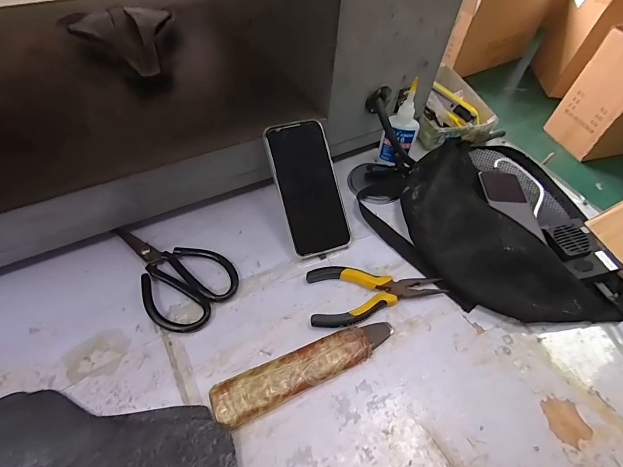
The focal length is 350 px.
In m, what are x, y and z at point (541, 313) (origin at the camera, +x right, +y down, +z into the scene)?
(0.256, 0.090, 0.387)

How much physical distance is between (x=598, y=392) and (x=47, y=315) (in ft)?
1.89

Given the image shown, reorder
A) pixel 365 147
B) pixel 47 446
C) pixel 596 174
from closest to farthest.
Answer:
pixel 47 446 < pixel 365 147 < pixel 596 174

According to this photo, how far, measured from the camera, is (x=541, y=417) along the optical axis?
1.091 feet

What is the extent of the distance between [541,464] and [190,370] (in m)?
0.33

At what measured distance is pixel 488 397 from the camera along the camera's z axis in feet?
1.12

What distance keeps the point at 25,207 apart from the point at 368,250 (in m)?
0.38

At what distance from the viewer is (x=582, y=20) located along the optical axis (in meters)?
1.95

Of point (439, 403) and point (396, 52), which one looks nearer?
point (439, 403)

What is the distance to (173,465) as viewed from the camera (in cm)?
28.5

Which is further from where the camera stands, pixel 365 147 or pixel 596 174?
pixel 596 174

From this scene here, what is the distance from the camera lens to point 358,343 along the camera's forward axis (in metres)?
0.35

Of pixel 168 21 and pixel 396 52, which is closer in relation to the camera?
pixel 396 52

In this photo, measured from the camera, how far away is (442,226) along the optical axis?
41.3 centimetres

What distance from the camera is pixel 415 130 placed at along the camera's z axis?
488 millimetres

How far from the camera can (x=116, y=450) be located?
0.947ft

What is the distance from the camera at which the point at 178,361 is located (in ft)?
1.14

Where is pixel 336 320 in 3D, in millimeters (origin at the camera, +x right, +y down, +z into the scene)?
(26, 93, 369)

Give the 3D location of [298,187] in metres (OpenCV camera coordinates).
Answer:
(-0.016, -0.055, 0.424)

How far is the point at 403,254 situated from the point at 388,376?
0.496ft

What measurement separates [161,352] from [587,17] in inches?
103.76

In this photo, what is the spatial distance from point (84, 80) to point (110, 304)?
304mm

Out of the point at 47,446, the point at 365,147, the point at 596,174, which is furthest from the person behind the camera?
the point at 596,174
